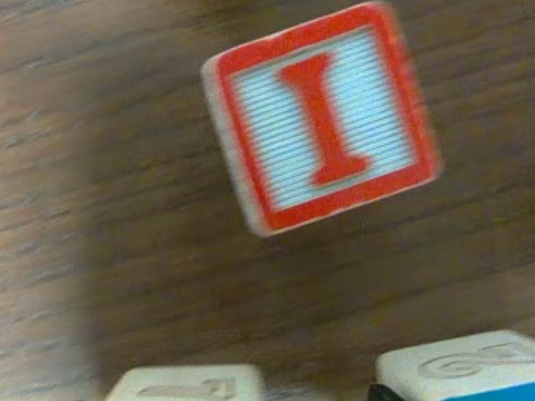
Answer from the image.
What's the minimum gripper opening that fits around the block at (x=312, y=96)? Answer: 3.1 cm.
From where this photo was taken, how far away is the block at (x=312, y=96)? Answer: 7.7 cm.
